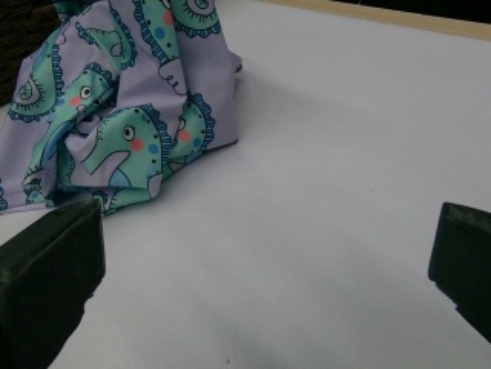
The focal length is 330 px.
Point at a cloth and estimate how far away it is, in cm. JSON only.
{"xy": [121, 99], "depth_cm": 22.5}
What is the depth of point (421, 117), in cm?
25.9
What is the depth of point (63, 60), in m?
0.238
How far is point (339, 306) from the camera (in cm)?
16.5
